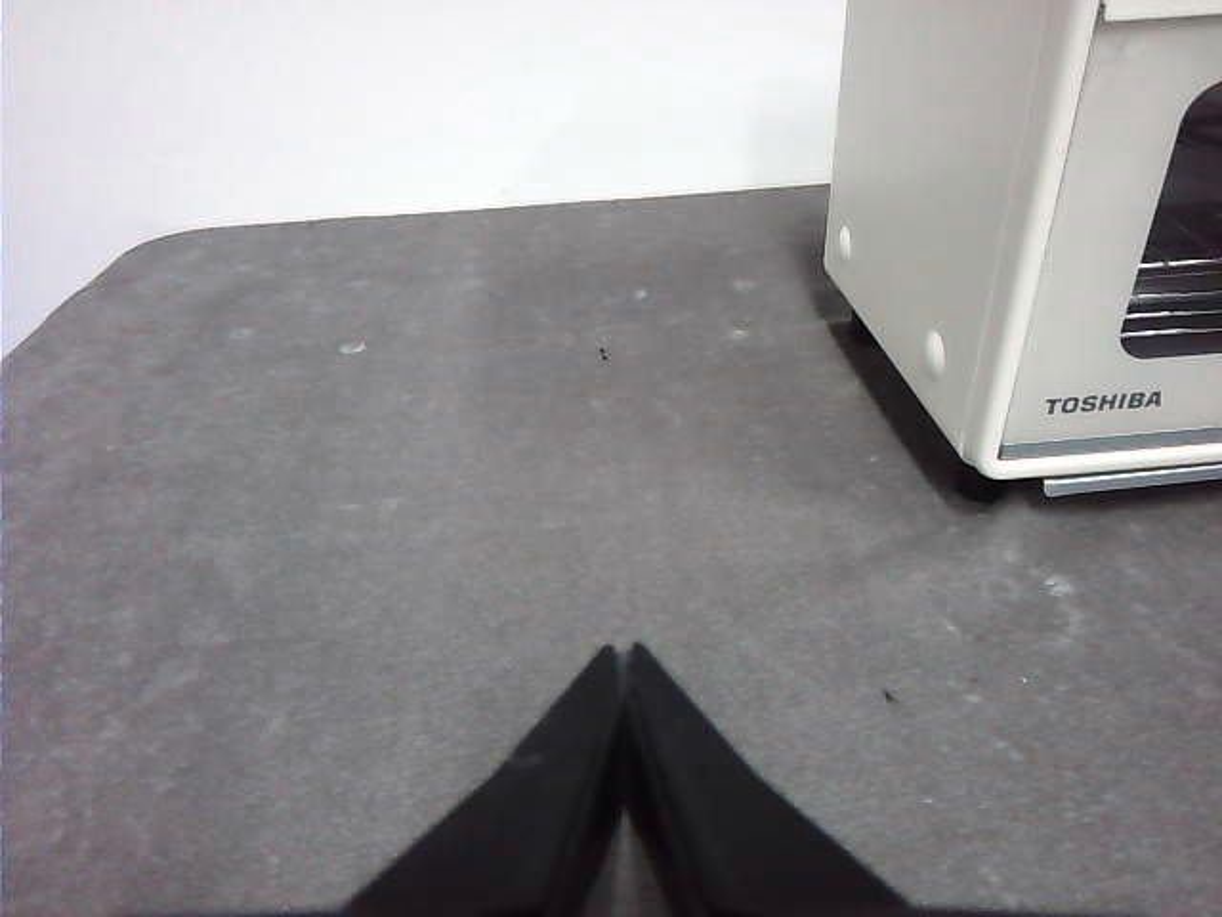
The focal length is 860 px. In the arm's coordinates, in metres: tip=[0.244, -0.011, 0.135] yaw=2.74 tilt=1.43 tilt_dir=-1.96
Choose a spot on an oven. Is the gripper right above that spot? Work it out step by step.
Oven: at (1030, 230)
Going straight down, the gripper lands: below the picture
Error right in the picture ~ 0.124 m
Error up in the picture ~ 0.173 m
Picture right, in the arm's axes = (cos(yaw), sin(yaw)) = (cos(2.74), sin(2.74)) = (-0.920, 0.391)
Picture up, in the arm's axes = (-sin(yaw), cos(yaw)) = (-0.391, -0.920)
Move = error right * picture right + error up * picture up = 0.124 * (-0.920, 0.391) + 0.173 * (-0.391, -0.920) = (-0.182, -0.111) m
Goal = tip + move = (0.244, -0.011) + (-0.182, -0.111) = (0.062, -0.122) m
Distance to move = sqrt((-0.182)**2 + (-0.111)**2) = 0.213 m
Lined up (within 0.02 m)? 0.213 >= 0.02, so no
